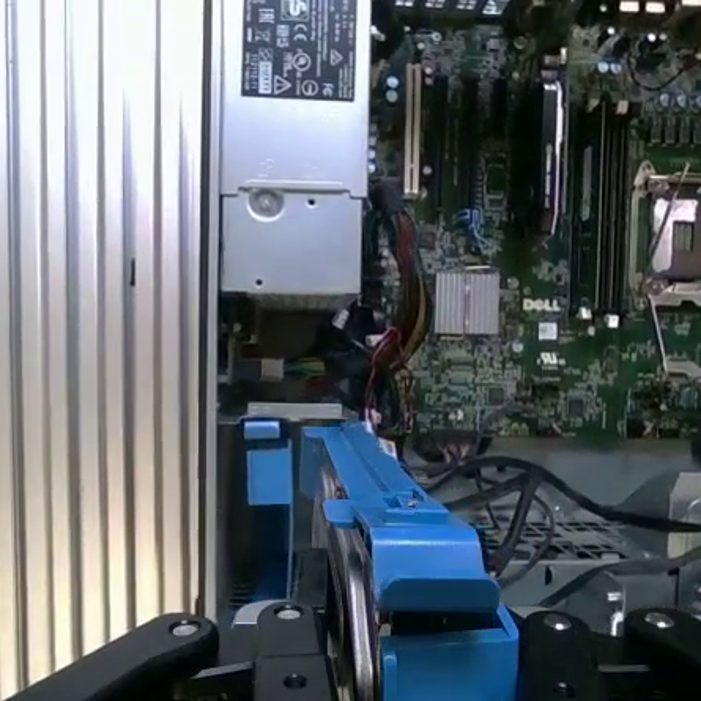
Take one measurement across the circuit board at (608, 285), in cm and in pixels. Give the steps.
Real span: about 27.9 cm
Opposite edges: (608, 30), (608, 438)
Apparent span = 438 - 30 = 408 px
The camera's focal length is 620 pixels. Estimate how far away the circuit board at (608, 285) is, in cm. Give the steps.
Depth = focal length * real span / apparent span = 620 * 27.9 / 408 = 42.4 cm
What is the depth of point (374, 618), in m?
0.106
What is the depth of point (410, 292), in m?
0.357
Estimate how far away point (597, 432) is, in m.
0.437
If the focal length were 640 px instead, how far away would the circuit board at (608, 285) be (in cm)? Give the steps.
Depth = focal length * real span / apparent span = 640 * 27.9 / 408 = 43.8 cm
